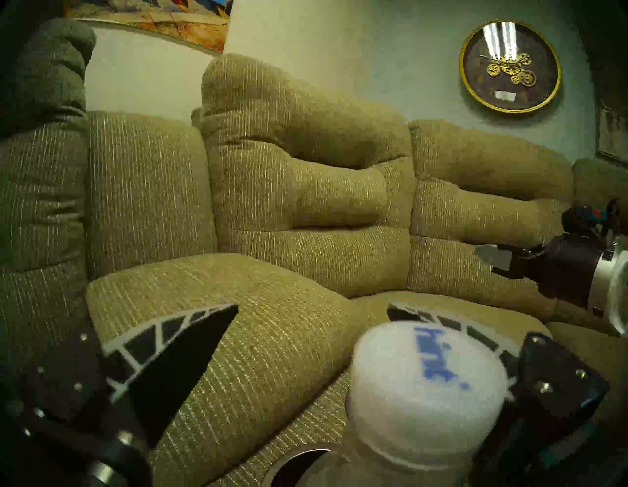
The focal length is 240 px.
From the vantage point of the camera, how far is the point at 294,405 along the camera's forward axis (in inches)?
9.02

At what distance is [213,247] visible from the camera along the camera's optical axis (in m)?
0.591

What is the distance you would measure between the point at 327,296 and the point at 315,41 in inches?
53.57

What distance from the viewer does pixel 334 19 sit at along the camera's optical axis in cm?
115.8

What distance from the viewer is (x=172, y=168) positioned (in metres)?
0.514

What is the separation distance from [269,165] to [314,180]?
133mm

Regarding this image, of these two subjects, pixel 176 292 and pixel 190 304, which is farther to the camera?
pixel 176 292

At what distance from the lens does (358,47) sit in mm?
1370

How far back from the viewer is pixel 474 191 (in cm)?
85.1

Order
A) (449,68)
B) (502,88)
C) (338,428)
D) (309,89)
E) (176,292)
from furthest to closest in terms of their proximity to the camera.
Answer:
(449,68) > (502,88) > (309,89) > (176,292) > (338,428)

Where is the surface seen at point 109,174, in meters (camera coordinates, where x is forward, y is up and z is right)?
(0.409, 0.134, -0.399)

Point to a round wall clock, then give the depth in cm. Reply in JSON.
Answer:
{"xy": [509, 66], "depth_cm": 99.1}

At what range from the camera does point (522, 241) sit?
759mm

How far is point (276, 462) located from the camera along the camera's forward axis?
7.20 inches

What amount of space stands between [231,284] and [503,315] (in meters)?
0.811

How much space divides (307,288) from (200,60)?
90.7cm

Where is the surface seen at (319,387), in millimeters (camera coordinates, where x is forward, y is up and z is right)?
(264, -168, 9)

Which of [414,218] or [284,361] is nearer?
[284,361]
